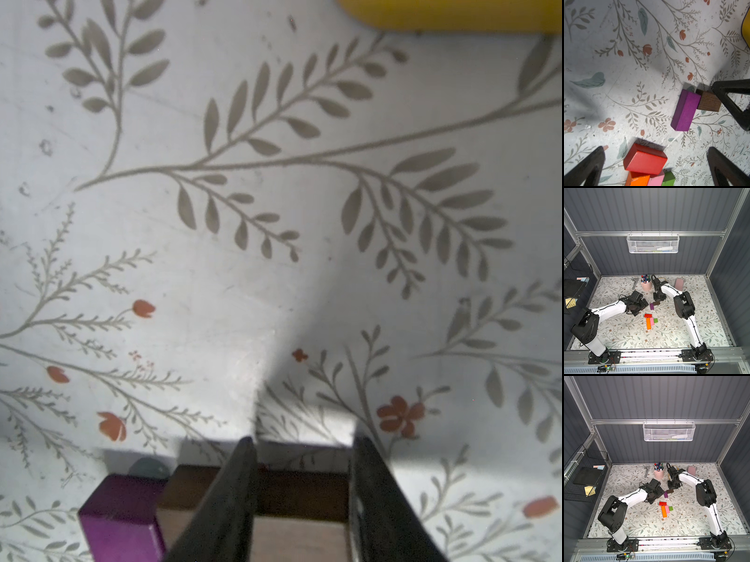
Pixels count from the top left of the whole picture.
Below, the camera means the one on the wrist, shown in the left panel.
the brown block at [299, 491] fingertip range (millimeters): 11
